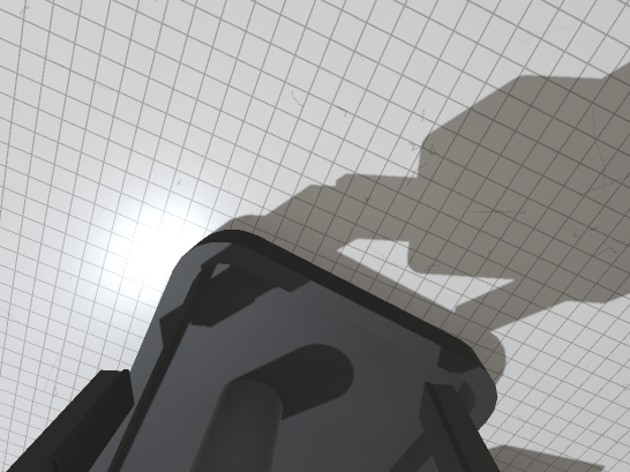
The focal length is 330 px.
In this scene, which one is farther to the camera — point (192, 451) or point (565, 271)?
point (192, 451)

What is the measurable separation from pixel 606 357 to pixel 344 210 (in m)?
0.12

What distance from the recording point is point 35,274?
0.13 meters

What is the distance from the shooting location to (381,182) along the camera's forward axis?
0.12 metres

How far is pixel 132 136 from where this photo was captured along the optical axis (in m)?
0.11

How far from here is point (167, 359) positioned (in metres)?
0.14

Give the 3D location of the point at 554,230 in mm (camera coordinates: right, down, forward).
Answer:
(84, -2, 118)

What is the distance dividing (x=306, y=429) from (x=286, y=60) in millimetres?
147

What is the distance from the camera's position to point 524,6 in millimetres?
98

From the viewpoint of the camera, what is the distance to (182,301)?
0.12 m

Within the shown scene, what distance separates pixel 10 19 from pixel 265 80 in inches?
3.20

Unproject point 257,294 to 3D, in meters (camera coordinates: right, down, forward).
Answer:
(-0.022, 0.023, 0.127)

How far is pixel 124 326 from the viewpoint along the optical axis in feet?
0.45

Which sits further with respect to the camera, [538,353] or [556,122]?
[538,353]

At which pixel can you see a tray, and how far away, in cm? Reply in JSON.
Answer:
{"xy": [315, 375], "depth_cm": 13.7}

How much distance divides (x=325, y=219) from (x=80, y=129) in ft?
0.29

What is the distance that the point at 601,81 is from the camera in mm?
103
